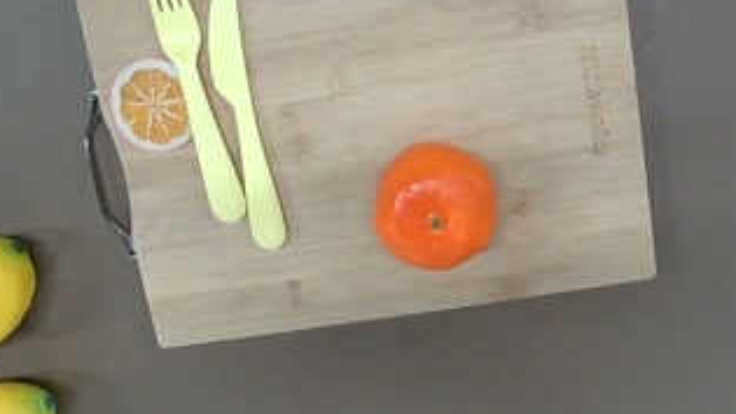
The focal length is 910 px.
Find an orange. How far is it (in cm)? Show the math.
Position in the image: (438, 199)
Endpoints: (435, 143), (435, 270)
Apparent size = 270 - 143 = 127 px
Physical size ~ 7.3 cm
Depth = focal length * physical size / apparent size = 910 * 7.3 / 127 = 52.3 cm
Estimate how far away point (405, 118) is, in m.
0.555
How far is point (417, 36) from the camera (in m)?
0.545
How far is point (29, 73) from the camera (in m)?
0.569
